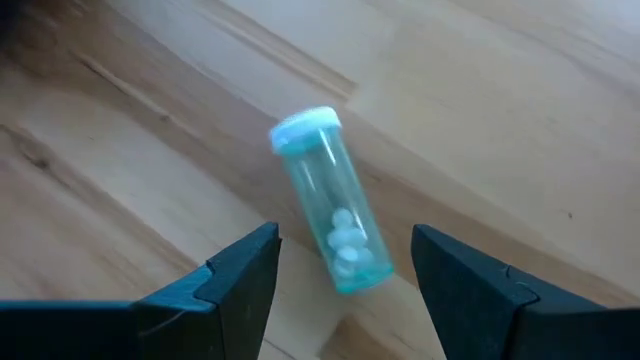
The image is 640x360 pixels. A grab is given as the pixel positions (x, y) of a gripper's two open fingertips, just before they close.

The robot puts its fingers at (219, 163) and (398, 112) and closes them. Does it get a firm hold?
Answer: Yes

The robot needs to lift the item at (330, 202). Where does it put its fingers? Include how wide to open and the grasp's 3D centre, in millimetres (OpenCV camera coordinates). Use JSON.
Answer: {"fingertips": [[294, 100], [370, 314]], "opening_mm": 88, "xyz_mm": [3, 8, 125]}

